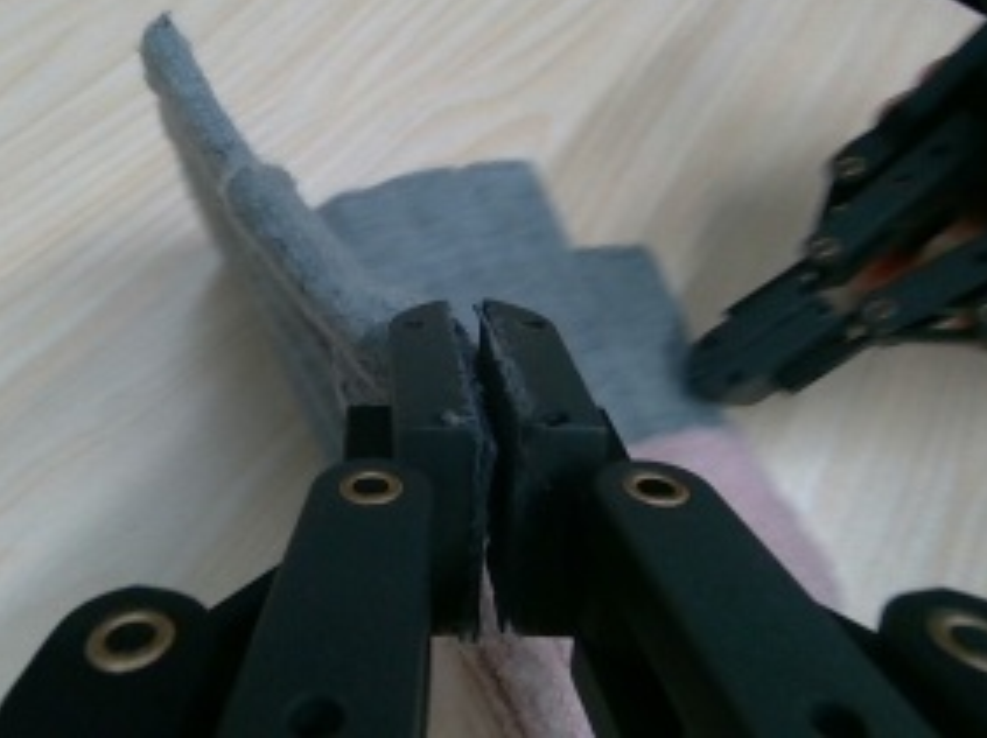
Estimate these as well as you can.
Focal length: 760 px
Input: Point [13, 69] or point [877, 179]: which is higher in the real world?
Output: point [877, 179]
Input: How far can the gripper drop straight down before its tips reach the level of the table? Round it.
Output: around 3 inches
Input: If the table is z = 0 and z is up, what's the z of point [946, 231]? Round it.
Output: around 2 inches
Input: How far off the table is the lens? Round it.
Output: around 7 inches
